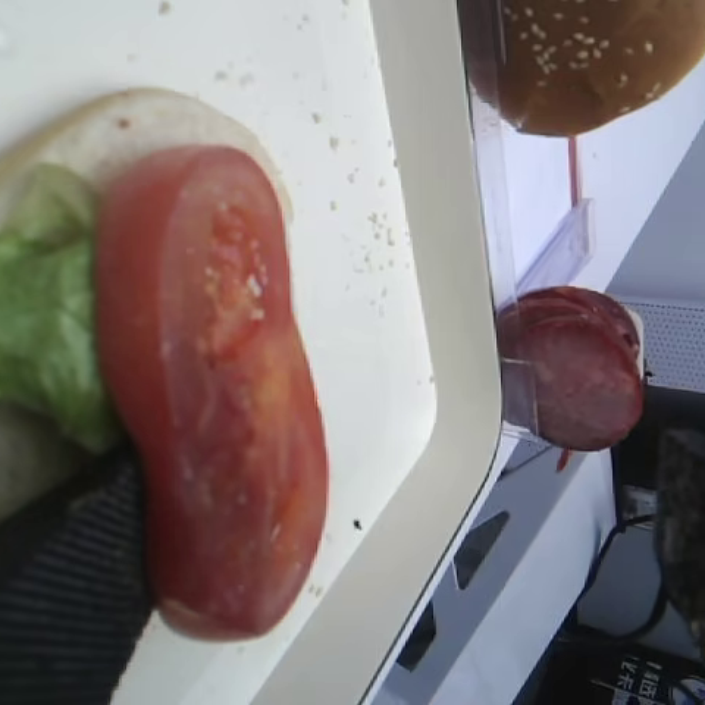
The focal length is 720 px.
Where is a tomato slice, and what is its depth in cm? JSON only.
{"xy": [201, 353], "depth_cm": 11.3}
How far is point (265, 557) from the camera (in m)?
0.126
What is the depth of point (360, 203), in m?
0.216
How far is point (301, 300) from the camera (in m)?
0.195
